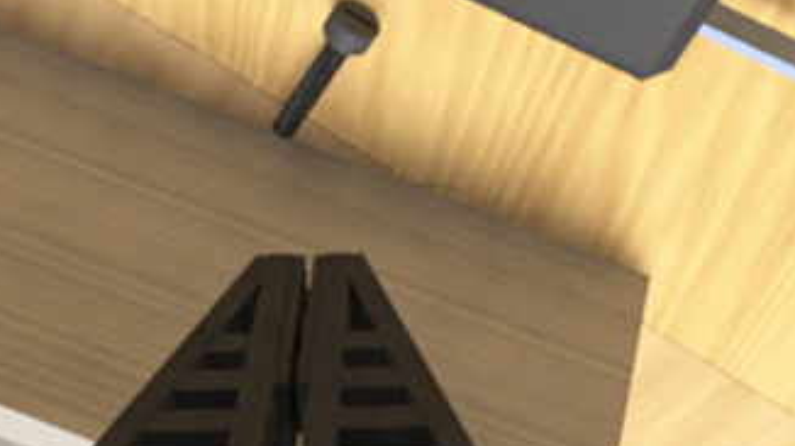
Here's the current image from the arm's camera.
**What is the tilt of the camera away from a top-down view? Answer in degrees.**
47

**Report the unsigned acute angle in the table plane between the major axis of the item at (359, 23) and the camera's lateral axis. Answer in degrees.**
61

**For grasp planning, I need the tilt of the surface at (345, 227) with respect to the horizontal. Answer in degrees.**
90

